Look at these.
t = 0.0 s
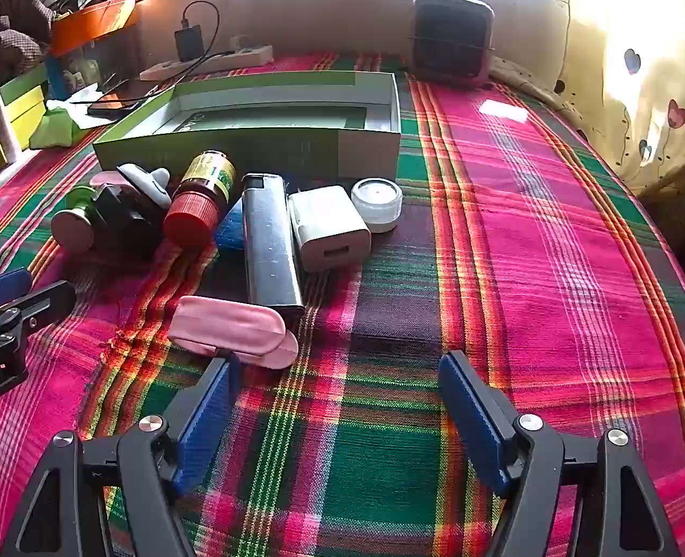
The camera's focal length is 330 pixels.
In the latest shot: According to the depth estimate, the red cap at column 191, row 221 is 5.9 inches from the camera.
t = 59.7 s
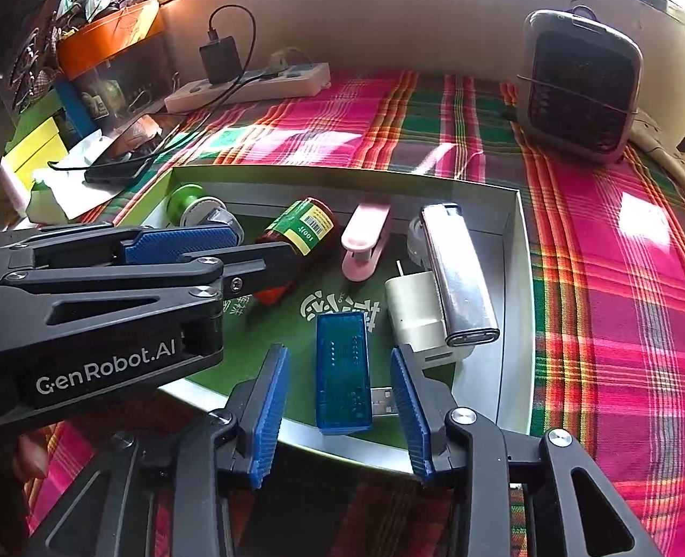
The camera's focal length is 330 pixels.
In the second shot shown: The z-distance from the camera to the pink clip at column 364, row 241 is 6.3 inches.
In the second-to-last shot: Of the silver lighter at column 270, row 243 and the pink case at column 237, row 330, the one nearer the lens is the pink case.
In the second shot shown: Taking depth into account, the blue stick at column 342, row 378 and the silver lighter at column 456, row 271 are 2.6 inches apart.
